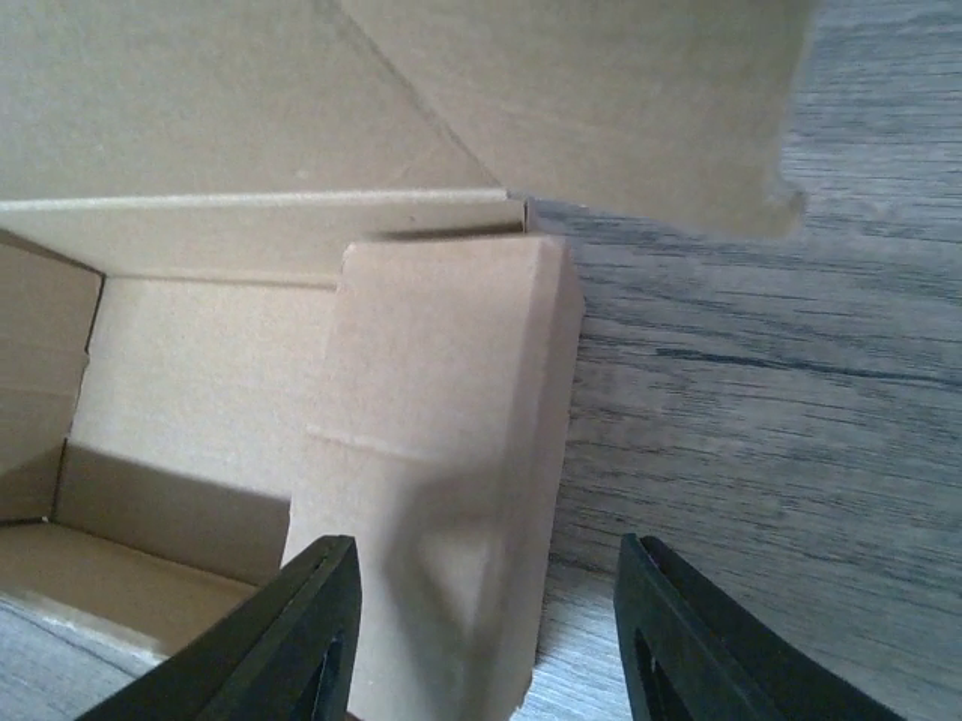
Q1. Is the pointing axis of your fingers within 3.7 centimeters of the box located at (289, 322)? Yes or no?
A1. no

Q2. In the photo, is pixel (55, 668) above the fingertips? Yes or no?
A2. No.

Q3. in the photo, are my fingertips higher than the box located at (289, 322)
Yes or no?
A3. No.

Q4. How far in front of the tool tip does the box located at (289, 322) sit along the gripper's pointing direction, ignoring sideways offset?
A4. Around 0.096 meters forward.

